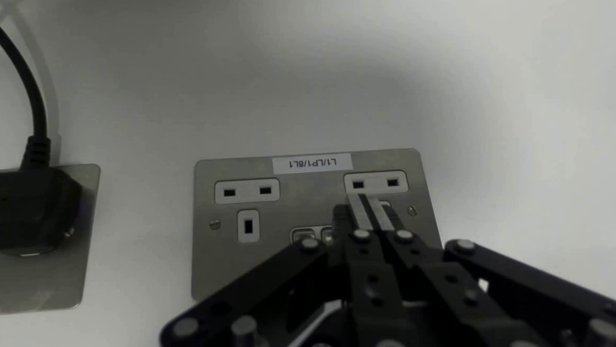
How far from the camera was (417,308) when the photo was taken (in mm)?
98

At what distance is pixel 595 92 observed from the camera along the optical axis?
270mm

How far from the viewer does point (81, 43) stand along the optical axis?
0.258 m

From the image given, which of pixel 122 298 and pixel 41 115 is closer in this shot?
pixel 122 298

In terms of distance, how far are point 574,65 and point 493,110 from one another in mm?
81

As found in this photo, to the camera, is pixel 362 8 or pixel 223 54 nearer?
pixel 223 54

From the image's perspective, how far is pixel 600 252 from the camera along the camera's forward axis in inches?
8.78

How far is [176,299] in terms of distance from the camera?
0.641 ft

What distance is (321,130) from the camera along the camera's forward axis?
0.798ft

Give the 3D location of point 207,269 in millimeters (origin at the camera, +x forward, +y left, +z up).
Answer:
(203, 57, -55)

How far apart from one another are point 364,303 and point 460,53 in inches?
9.74

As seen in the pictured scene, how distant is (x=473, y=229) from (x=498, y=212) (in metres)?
0.021

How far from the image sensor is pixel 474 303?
0.091 meters

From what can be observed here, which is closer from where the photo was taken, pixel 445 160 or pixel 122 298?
pixel 122 298

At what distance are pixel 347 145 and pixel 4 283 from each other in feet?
0.707

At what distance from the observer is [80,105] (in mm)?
239

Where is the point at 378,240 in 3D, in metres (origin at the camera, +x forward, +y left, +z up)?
(0.124, -0.024, -0.023)

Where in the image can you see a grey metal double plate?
(244, 269)
